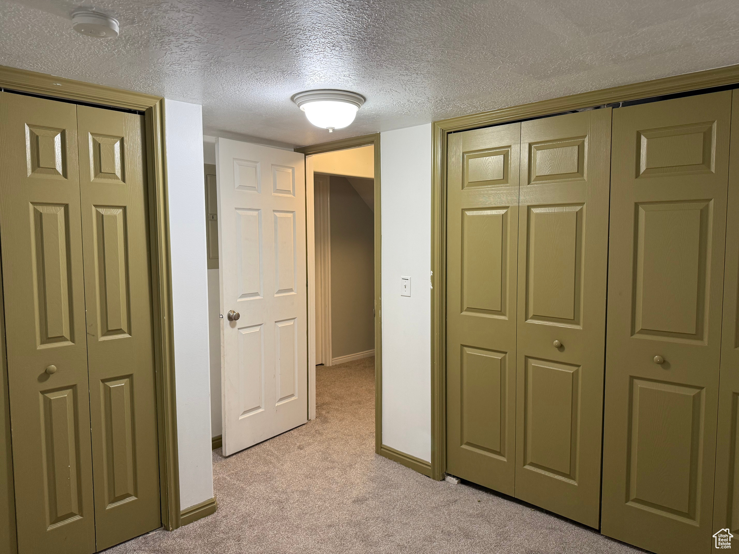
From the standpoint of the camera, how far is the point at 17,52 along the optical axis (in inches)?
64.7

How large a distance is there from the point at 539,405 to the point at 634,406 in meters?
0.45

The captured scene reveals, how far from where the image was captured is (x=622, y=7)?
1346 millimetres

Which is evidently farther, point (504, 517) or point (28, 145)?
point (504, 517)

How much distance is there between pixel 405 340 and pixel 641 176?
5.11 feet

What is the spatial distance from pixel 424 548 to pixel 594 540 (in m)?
0.81

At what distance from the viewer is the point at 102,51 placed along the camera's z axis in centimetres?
164

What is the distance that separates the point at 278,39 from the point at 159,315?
4.60ft

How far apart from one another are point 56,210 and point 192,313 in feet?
2.43

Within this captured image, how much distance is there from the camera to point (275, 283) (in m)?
3.32

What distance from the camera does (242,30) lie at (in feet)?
4.82

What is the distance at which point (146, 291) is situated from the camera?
2.26 meters

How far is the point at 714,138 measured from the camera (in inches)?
74.6

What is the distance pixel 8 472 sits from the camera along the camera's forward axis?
6.31 ft

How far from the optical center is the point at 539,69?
1847mm

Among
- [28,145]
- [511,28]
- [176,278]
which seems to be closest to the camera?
[511,28]

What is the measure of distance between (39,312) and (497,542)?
2.29 metres

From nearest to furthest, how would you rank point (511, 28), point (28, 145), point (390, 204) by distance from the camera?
point (511, 28) < point (28, 145) < point (390, 204)

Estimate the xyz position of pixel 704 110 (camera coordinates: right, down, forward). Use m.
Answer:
(1.36, -0.67, 1.90)

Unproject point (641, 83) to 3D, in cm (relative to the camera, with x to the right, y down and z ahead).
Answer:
(116, -83, 201)

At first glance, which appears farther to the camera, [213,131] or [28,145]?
[213,131]

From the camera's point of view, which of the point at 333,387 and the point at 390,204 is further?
the point at 333,387

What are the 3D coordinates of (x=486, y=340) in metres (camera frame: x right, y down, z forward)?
(0.65, 0.35, 2.60)
